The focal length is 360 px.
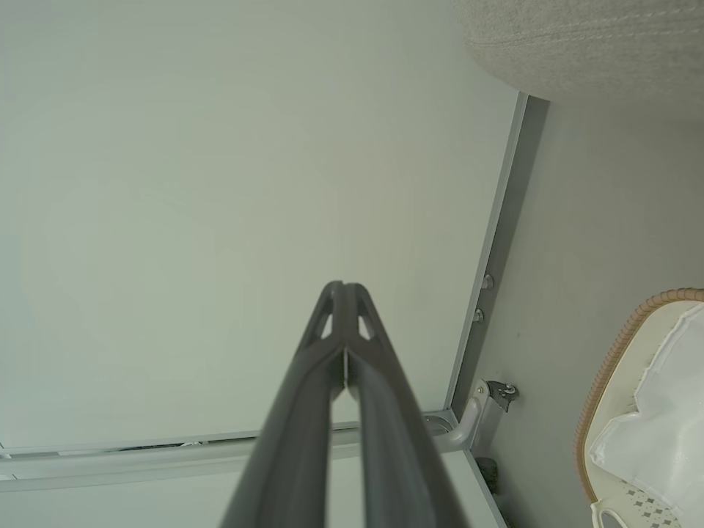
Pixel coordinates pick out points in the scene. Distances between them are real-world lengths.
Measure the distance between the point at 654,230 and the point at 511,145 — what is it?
0.27 metres

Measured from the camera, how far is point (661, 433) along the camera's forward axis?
392mm

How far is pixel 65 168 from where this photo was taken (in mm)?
551

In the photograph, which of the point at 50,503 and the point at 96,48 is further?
the point at 50,503

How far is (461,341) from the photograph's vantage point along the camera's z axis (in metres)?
0.87

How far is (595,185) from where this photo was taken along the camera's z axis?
618 mm

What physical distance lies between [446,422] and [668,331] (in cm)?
75.0

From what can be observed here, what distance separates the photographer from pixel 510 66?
314mm

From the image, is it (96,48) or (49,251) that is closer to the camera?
(96,48)

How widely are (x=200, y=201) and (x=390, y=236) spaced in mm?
362

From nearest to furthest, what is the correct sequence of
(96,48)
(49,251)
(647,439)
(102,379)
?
(647,439) < (96,48) < (49,251) < (102,379)

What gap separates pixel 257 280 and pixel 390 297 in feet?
0.96

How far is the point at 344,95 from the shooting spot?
0.61m

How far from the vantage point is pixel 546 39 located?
0.25m

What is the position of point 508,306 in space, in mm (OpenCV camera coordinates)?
(359, 97, 830)

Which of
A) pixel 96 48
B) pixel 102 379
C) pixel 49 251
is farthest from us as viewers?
pixel 102 379

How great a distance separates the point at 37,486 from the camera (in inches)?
26.81

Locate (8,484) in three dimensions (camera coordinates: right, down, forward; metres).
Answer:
(-0.743, 0.474, 0.666)

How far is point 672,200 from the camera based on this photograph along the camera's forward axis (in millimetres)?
494

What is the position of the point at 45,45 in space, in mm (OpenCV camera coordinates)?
(-429, -309, 482)

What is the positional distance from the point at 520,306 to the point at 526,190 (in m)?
0.25

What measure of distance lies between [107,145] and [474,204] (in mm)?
652

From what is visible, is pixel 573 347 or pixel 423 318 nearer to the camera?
pixel 573 347
